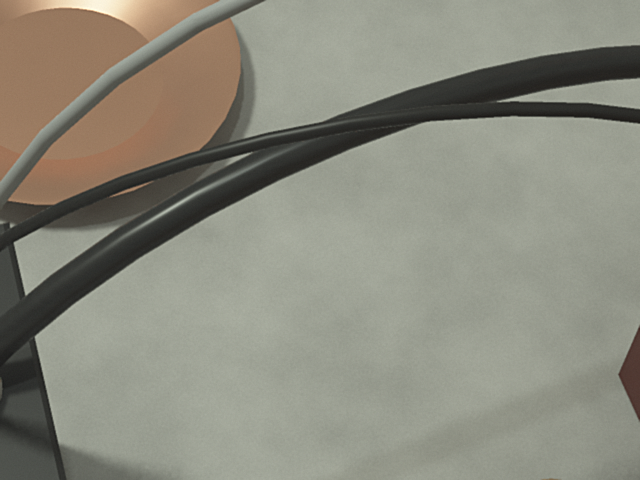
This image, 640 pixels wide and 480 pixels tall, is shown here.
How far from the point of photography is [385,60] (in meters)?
0.72

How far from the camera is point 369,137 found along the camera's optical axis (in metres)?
0.44

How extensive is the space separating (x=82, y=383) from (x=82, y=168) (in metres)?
0.10

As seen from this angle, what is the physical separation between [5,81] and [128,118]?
0.194ft

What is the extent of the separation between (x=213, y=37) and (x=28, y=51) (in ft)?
0.28

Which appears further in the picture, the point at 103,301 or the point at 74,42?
the point at 74,42

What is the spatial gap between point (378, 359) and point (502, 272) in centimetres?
7.0

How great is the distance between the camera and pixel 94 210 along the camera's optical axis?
0.66m

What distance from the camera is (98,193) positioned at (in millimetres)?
361

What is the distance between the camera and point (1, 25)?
28.18 inches

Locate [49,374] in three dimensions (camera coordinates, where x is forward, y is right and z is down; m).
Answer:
(0.618, -0.107, 0.053)

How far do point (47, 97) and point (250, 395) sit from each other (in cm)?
17.3

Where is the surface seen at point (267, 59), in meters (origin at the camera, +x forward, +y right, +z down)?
(0.719, -0.024, -0.083)

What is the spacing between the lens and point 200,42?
0.70 m

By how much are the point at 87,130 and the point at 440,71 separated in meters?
0.17

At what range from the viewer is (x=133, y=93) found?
0.70 metres

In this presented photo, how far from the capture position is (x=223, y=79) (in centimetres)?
68.8

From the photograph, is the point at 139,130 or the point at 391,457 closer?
the point at 391,457

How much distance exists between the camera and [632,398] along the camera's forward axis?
62.2cm

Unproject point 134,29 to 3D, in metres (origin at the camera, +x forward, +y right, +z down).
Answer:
(0.719, -0.086, -0.097)
